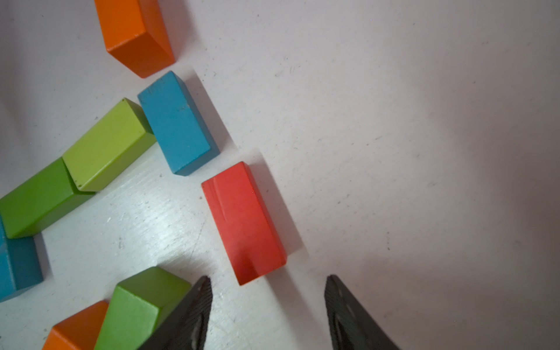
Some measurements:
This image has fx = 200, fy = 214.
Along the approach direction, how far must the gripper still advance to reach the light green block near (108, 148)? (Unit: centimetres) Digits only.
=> 6.2
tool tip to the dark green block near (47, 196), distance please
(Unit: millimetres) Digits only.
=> 165
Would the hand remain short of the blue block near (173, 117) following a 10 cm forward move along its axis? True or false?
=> False.
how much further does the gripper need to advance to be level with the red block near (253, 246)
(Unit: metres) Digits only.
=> 0.020
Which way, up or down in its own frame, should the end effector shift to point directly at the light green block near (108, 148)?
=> up
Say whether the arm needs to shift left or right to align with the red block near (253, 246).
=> left
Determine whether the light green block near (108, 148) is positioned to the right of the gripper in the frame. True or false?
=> False.
